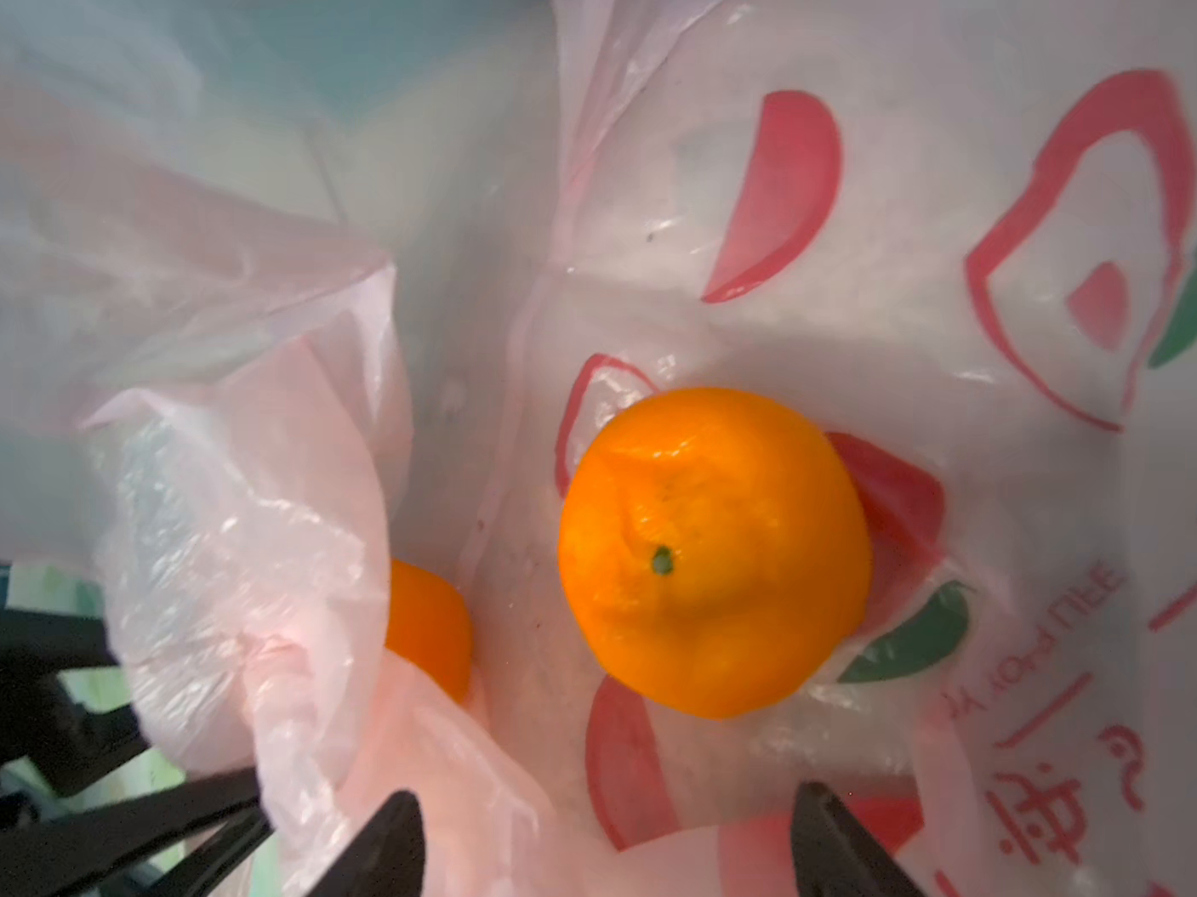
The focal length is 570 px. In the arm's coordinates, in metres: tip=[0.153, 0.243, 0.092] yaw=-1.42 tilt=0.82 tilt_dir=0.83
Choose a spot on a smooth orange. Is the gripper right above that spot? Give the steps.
Smooth orange: at (714, 536)
Where the gripper would land: (754, 714)
Gap right in the image ≈ 0.011 m, after correcting for the viewing angle (in raw pixels, the point is left of the landing spot)
Gap up in the image ≈ 0.044 m
Image right, in the arm's axes = (cos(yaw), sin(yaw)) = (cos(-1.42), sin(-1.42)) = (0.150, -0.989)
Image up, in the arm's axes = (-sin(yaw), cos(yaw)) = (0.989, 0.150)
Move = gap right · image right + gap up · image up = 0.011 · (0.150, -0.989) + 0.044 · (0.989, 0.150) = (0.045, -0.004) m
Target = tip + move = (0.153, 0.243) + (0.045, -0.004) = (0.198, 0.239) m
Distance to move = √(0.045² + (-0.004)²) = 0.045 m
Lined up (within 0.02 m)? 0.045 ≥ 0.02, so no
